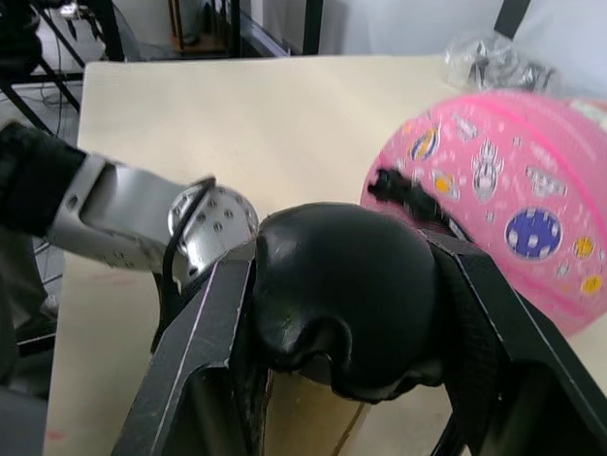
If you measured straight from the point at (579, 216) to the point at (258, 365) with a ruler, what would you get?
Options: 4.6 in | 7.7 in | 13.1 in | 2.7 in
-> 7.7 in
What's the distance to the point at (234, 215) from the camera position?
Options: 19.9 in | 9.8 in
-> 9.8 in
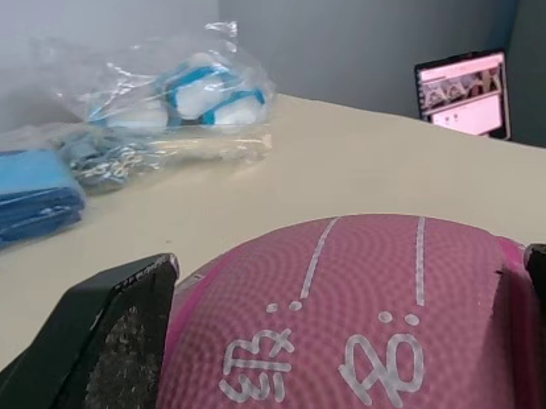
If you measured straight from the point at (260, 288) to the point at (75, 296) with a ruler, what would you get?
Options: 2.1 in | 1.3 in | 0.8 in
-> 1.3 in
What's the distance to the point at (347, 360) from the camera position?
Options: 1.6 in | 3.0 in
-> 3.0 in
